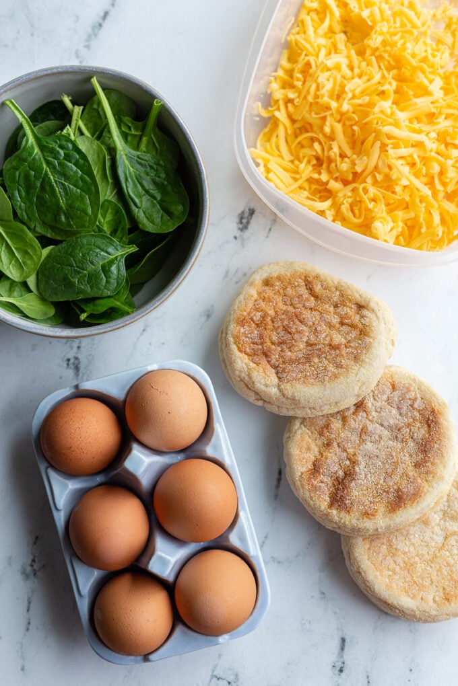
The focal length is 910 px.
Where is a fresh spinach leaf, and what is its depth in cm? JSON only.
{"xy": [146, 182], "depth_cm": 47.3}
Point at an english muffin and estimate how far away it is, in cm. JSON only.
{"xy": [304, 339], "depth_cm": 49.9}
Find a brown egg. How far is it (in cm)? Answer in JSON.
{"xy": [215, 592], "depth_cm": 44.5}
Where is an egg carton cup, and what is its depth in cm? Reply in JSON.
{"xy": [143, 481], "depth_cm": 46.8}
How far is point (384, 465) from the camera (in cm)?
49.3
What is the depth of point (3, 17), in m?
0.520
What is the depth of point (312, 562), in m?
0.513
